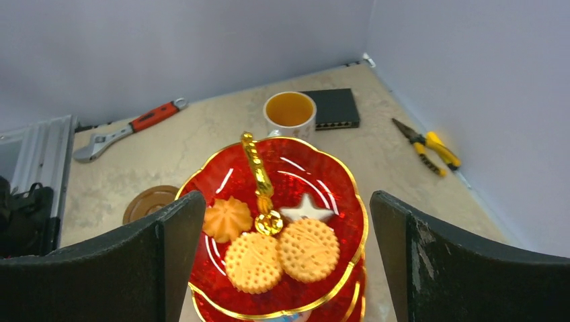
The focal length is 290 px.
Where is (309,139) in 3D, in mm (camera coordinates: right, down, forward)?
(33, -47, 515)

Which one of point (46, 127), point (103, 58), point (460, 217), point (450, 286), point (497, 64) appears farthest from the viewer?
point (46, 127)

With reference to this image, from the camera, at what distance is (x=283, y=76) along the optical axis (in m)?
0.76

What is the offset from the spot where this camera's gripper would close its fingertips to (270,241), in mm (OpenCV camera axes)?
(-15, 46, 87)

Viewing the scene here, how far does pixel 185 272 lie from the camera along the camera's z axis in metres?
0.12

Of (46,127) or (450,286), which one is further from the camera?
(46,127)

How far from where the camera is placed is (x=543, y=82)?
1.293 ft

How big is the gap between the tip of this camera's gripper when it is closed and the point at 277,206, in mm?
109

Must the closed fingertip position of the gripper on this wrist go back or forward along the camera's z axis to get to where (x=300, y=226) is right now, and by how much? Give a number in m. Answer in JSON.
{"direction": "forward", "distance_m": 0.080}

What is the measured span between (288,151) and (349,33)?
58.1 cm

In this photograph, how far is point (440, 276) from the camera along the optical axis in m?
0.08

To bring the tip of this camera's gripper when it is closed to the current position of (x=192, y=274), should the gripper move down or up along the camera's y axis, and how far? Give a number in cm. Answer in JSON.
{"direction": "down", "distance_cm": 6.6}

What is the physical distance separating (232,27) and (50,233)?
52.1 centimetres

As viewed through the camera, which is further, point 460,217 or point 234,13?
point 234,13

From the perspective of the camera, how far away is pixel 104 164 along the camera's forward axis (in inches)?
22.95

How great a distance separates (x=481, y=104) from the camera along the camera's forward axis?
0.49m

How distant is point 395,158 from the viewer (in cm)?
57.2

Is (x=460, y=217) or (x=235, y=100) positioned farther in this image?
(x=235, y=100)

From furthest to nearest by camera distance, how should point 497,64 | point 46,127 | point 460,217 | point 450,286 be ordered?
point 46,127
point 460,217
point 497,64
point 450,286

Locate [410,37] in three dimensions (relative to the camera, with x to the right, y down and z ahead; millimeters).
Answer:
(254, -273, 614)

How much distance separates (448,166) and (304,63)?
16.74 inches

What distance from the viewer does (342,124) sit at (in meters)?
0.61

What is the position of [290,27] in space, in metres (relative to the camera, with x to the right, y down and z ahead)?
(-0.001, -0.320, 0.669)

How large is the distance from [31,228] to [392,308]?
1.930ft

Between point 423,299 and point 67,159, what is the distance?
0.71 metres

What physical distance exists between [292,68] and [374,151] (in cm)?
32.4

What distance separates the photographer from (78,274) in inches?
2.38
